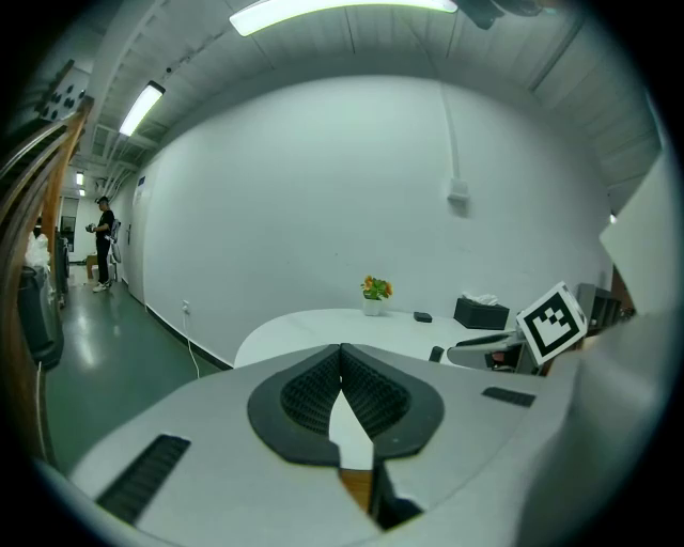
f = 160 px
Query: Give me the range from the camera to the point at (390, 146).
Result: Estimated at 0.655 meters.
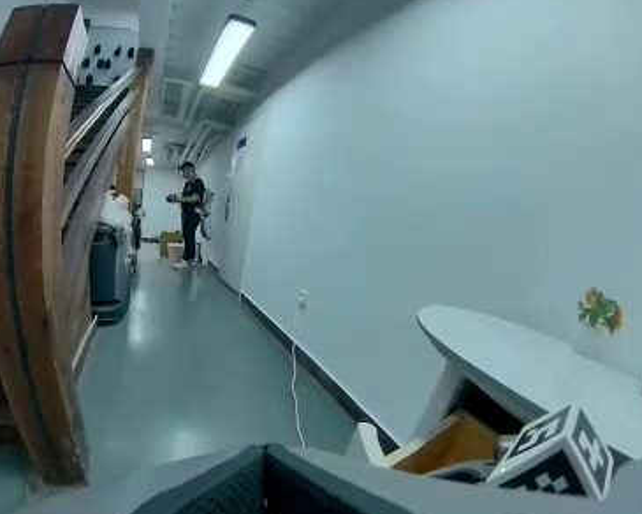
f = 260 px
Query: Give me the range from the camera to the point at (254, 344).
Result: Estimated at 1.788 meters.
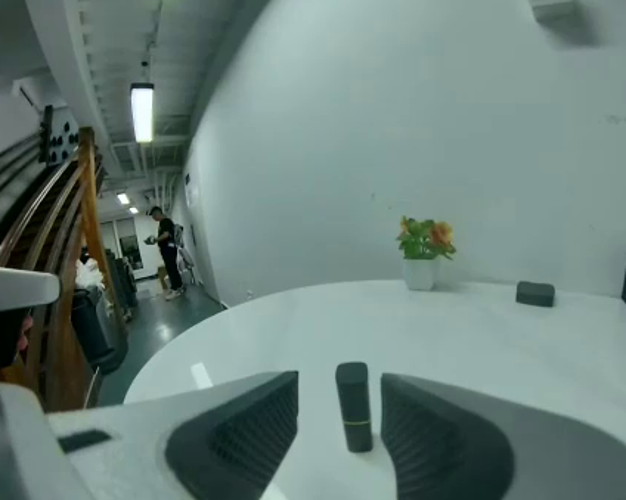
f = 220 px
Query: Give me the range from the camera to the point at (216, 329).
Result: Estimated at 0.382 meters.
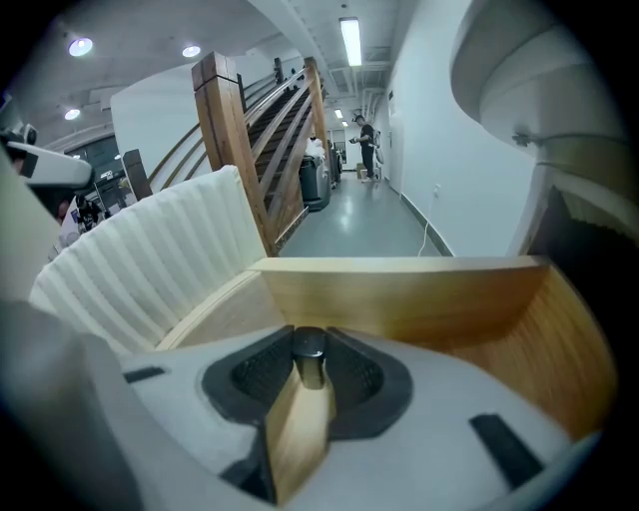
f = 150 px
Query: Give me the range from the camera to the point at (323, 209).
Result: Estimated at 2.065 meters.
